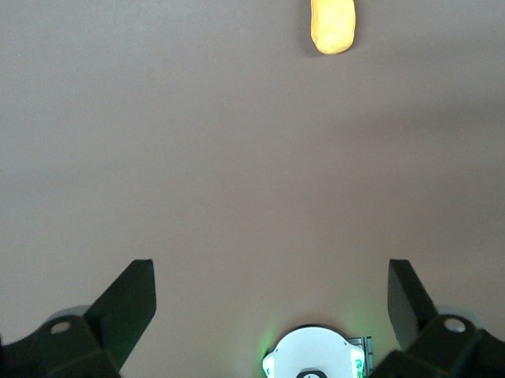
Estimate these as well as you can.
The TCP reaches the potato after a tool-frame translation of 53 mm right, 201 mm up and 361 mm forward.
